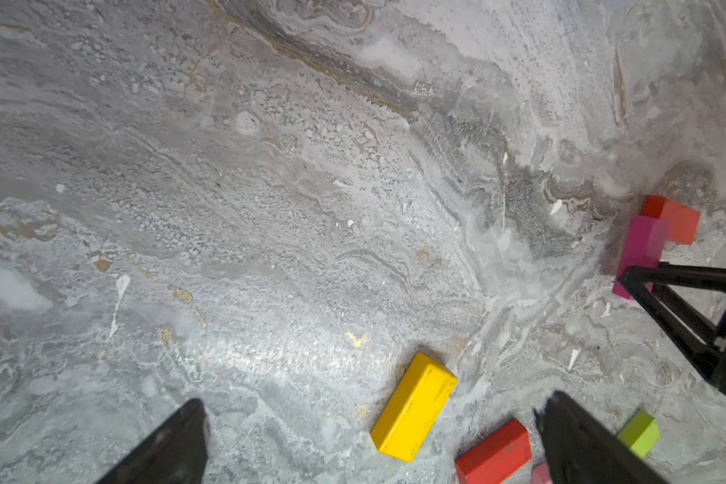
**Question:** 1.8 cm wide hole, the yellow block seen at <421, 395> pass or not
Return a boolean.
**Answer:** false

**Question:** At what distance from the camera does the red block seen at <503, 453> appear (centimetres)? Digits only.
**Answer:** 26.0

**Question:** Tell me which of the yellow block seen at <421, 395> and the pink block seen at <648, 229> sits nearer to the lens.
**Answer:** yellow block

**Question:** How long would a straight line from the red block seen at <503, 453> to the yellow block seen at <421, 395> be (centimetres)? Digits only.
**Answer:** 10.2

